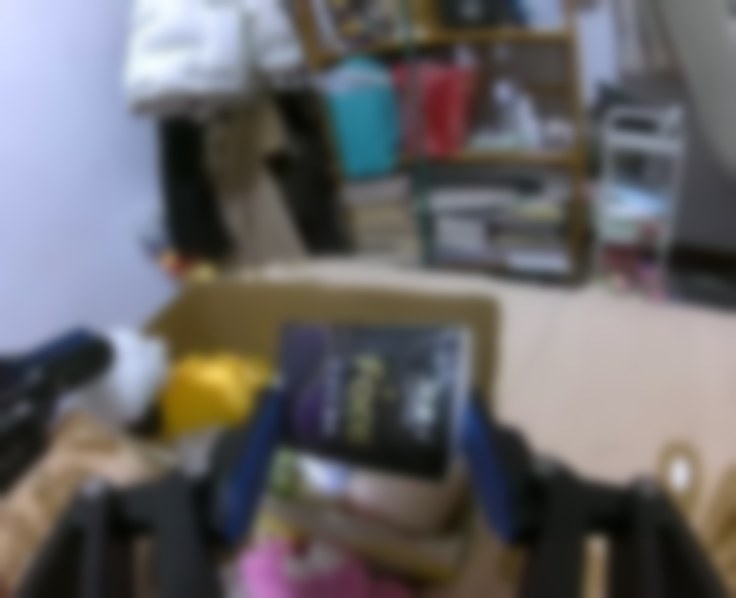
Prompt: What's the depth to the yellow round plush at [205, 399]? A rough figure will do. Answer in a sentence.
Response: From the viewpoint of this photo, the yellow round plush at [205, 399] is 0.24 metres away.

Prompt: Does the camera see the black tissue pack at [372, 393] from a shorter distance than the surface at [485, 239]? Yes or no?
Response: Yes.

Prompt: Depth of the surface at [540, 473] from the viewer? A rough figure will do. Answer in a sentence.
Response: The z-distance from the camera to the surface at [540, 473] is 0.07 metres.

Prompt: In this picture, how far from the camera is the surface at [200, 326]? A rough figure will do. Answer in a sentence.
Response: Looking through the camera, the surface at [200, 326] is about 0.30 metres away.

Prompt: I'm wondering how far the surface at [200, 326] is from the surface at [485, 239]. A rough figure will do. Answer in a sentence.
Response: Measured point to point, the surface at [485, 239] and the surface at [200, 326] are 0.88 metres apart.

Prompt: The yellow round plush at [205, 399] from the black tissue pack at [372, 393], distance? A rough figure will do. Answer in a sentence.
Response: Measured in 3D, the distance from the yellow round plush at [205, 399] to the black tissue pack at [372, 393] is 0.19 metres.

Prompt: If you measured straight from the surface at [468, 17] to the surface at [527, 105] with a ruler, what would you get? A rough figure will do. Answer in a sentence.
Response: The surface at [527, 105] lies at a distance from the surface at [468, 17] of about 0.29 metres.

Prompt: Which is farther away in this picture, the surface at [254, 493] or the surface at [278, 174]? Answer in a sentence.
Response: Of the surface at [254, 493] and the surface at [278, 174], the one farther from the camera is the surface at [278, 174].

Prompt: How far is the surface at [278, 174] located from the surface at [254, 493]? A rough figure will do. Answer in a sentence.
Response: As the crow flies, the surface at [278, 174] to the surface at [254, 493] is 1.11 metres.

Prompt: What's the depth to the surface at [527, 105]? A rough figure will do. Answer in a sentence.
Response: From the viewpoint of this photo, the surface at [527, 105] is 0.83 metres away.

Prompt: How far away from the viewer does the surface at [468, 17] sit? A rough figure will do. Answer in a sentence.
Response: Relative to the camera, the surface at [468, 17] sits at a depth of 0.67 metres.

